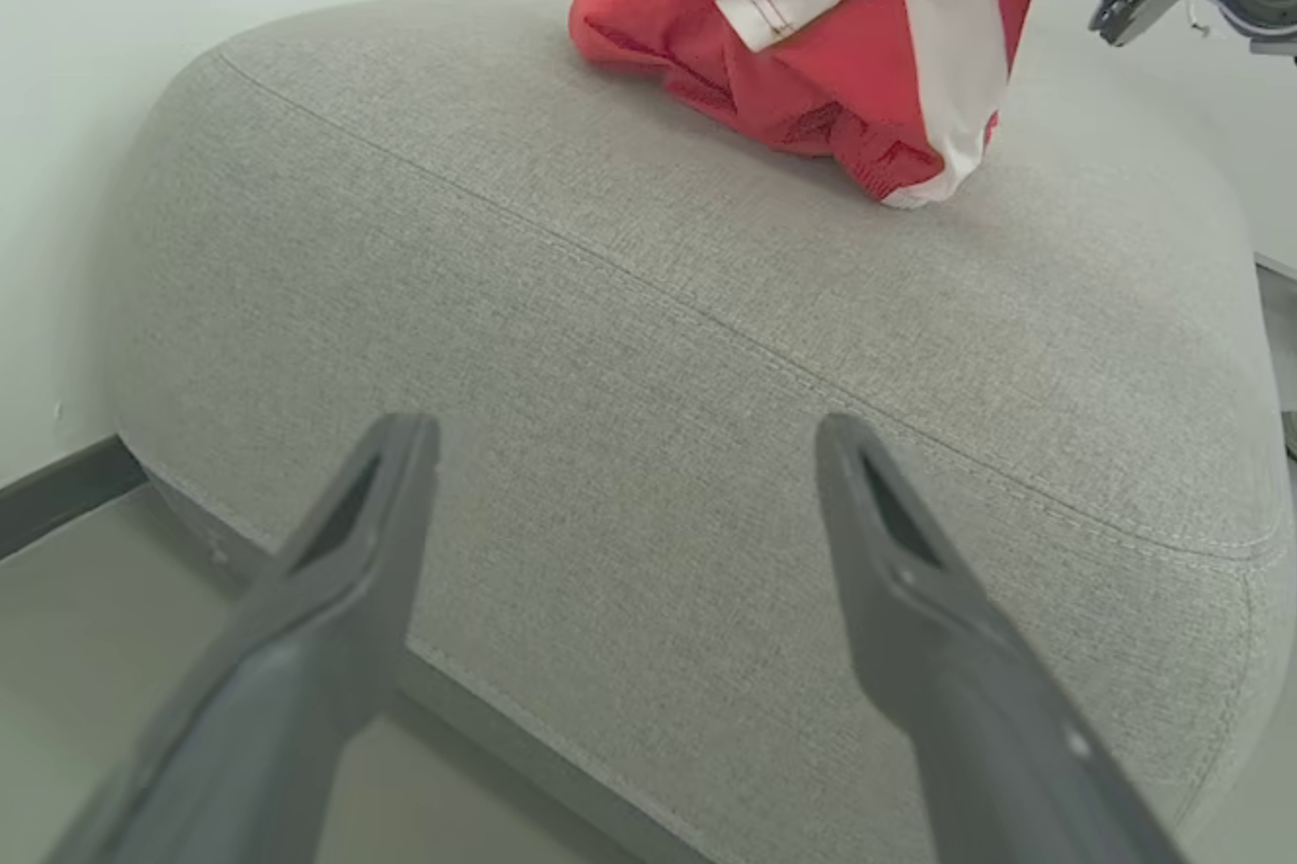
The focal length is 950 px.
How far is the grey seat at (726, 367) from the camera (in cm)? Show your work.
True span ≈ 51.5 cm
Edge pixels: (232, 38), (1265, 726)
Span in pixels = √((1265 - 232)² + (726 - 38)²) = 1241 px
Depth = focal length × true span / span in pixels = 950 × 51.5 / 1241 = 39.4 cm
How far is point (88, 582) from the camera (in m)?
0.558
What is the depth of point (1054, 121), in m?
0.577
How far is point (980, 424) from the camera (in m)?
0.337
